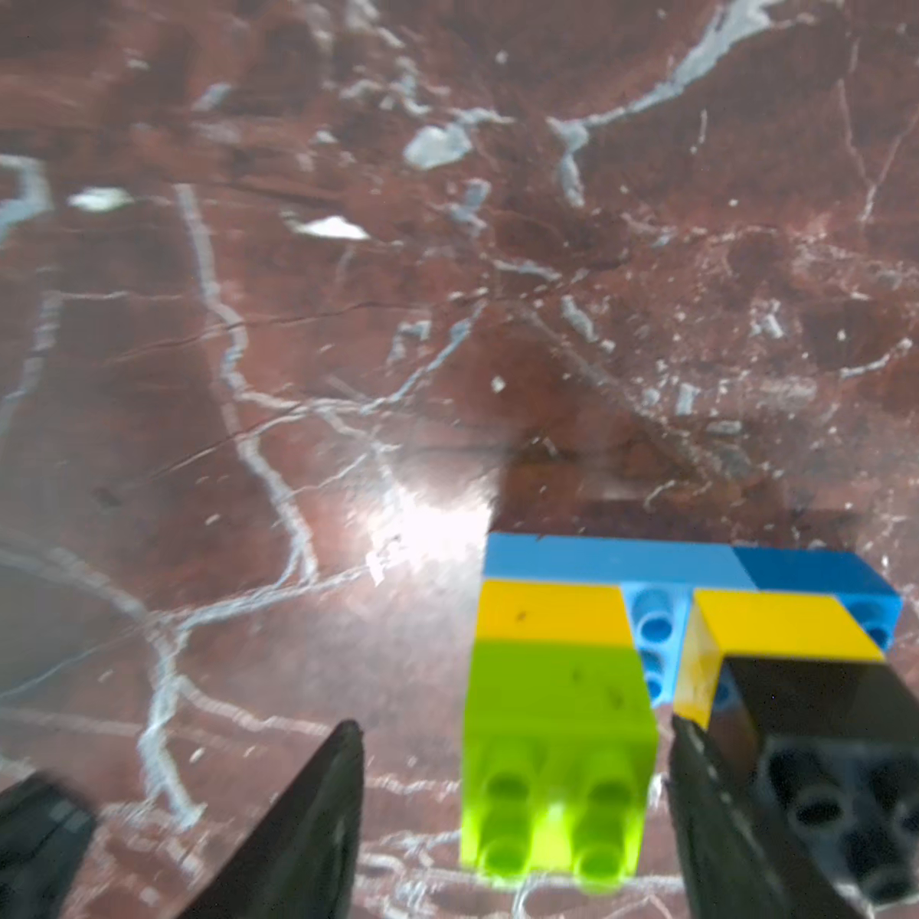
### Give the vertical distance between the gripper's pointing direction and the light-blue crossbar seen at (619,561) in the hand-mounted camera view. Measure in m. Tell me briefly.
0.009 m up.

### Looking down the gripper's axis, how far ahead of the tips is the light-blue crossbar seen at (619,561)? Measure in m. Tell me briefly.
0.039 m from the fingertips.

